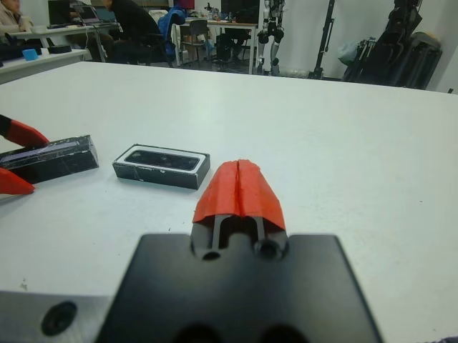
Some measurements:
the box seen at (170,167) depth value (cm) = 24
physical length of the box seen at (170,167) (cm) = 11
